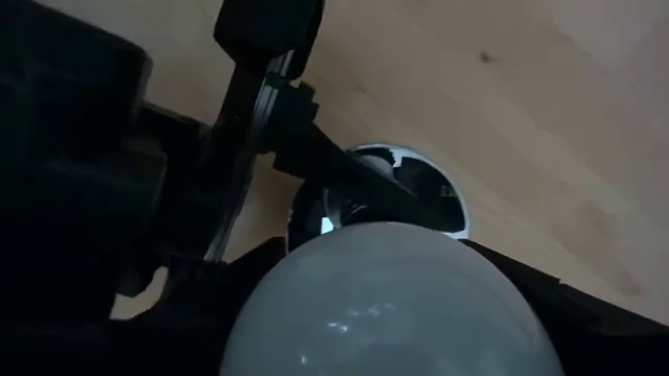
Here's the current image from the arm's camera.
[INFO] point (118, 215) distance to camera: 5.9 cm.
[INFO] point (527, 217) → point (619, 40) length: 10.0 cm.
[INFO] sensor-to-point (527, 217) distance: 18.5 cm.
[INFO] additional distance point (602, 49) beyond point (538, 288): 10.1 cm.
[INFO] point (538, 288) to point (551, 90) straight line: 14.6 cm.
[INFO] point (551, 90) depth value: 17.5 cm.
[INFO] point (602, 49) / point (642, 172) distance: 6.8 cm.
